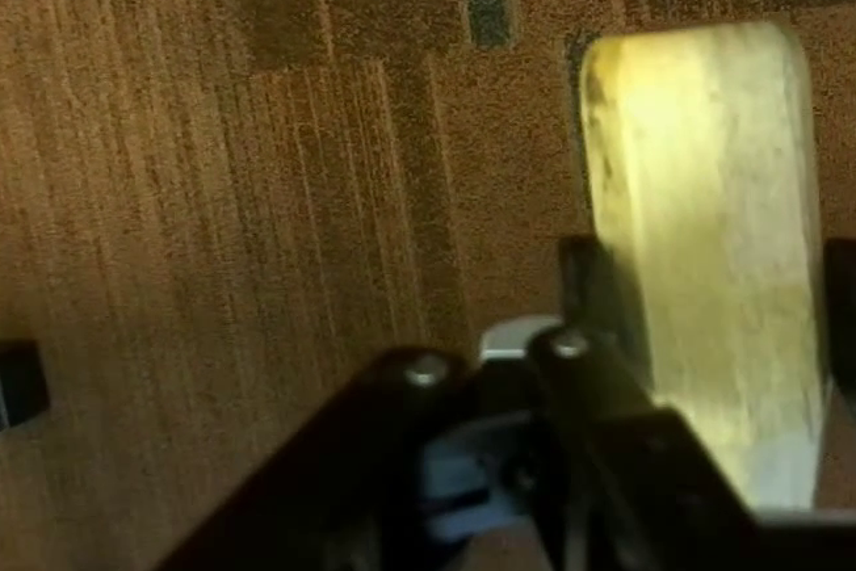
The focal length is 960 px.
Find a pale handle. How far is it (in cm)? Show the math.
Pixel: (706, 152)
Opposite edges: (616, 278), (820, 262)
Span in the image = √((820 − 616)² + (278 − 262)²) = 205 px
Actual span ≈ 3.2 cm
Depth = focal length × actual span ÷ span in the image = 960 × 3.2 ÷ 205 = 15.0 cm
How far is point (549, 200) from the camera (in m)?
1.074
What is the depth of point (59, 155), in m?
1.294
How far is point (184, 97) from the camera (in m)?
1.208
